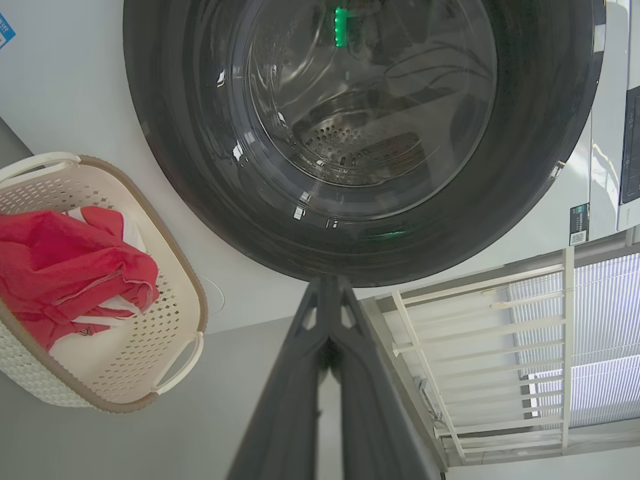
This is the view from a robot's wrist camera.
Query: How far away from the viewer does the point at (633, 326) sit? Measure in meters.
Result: 1.531 m
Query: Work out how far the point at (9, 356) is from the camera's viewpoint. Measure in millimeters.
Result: 307 mm
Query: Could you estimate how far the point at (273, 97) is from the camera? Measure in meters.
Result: 0.411 m
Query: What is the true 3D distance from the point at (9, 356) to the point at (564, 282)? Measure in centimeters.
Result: 176.2 cm
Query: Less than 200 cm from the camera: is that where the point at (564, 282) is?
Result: Yes
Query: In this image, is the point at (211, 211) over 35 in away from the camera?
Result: No
